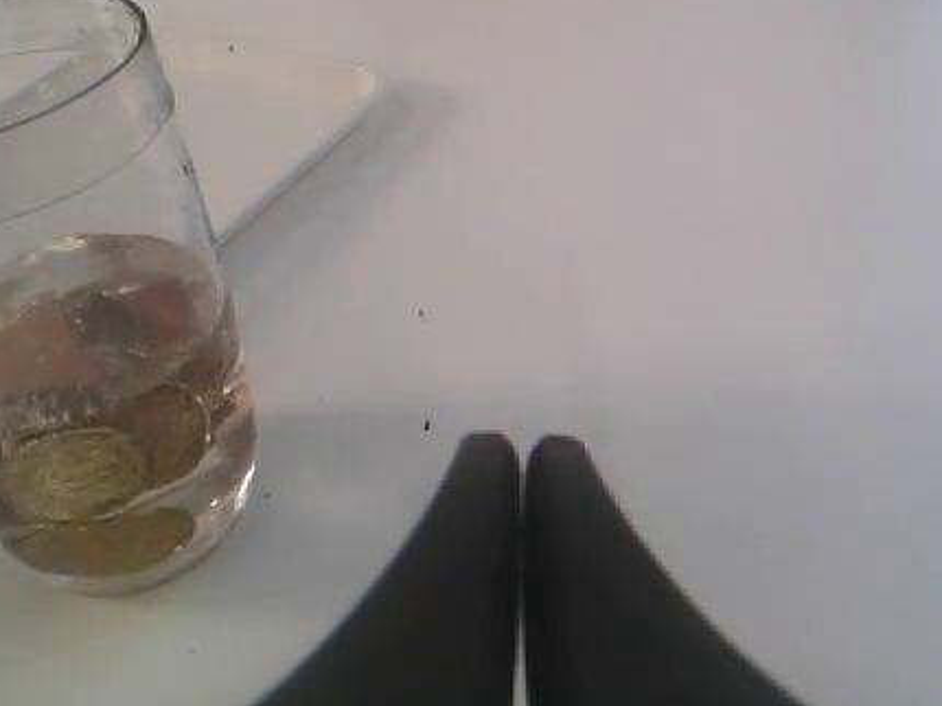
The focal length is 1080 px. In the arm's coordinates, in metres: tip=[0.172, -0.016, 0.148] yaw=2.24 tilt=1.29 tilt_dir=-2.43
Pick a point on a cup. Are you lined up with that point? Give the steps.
Cup: pixel (9, 226)
Where the gripper would land if it went straight down: below the picture
Gap right in the picture ≈ -0.106 m
Gap up in the picture ≈ 0.105 m
Picture right, in the arm's axes = (cos(yaw), sin(yaw)) = (cos(2.24), sin(2.24)) = (-0.620, 0.784)
Picture up, in the arm's axes = (-sin(yaw), cos(yaw)) = (-0.784, -0.620)
Move = gap right × picture right + gap up × picture up = -0.106 × (-0.620, 0.784) + 0.105 × (-0.784, -0.620) = (-0.017, -0.148) m
Target = tip + move = (0.172, -0.016) + (-0.017, -0.148) = (0.155, -0.164) m
Length of the move = √((-0.017)² + (-0.148)²) = 0.149 m
Lined up (within 0.02 m)? 0.149 ≥ 0.02, so no
